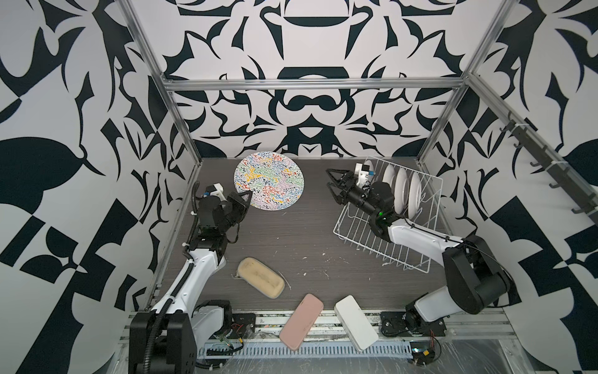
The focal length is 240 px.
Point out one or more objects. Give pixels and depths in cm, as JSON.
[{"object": "beige glasses case", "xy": [261, 277], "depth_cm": 81.7}]
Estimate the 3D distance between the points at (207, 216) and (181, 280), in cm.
16.7
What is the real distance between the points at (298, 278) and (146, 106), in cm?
85.5
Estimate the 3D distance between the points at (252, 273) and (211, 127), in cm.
71.5
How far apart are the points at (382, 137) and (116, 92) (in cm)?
109.9
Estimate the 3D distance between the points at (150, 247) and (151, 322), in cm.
56.9
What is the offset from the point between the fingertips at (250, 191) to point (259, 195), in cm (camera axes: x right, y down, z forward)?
3.1, 1.2, 0.3
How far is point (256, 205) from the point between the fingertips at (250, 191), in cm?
5.6
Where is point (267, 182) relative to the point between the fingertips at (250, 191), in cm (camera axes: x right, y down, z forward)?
5.2, -3.3, 3.8
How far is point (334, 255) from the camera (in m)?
0.908
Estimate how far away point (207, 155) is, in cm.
126.9
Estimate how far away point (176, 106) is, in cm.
103.6
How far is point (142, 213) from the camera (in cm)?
85.5
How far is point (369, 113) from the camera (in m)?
1.102
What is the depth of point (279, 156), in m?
0.934
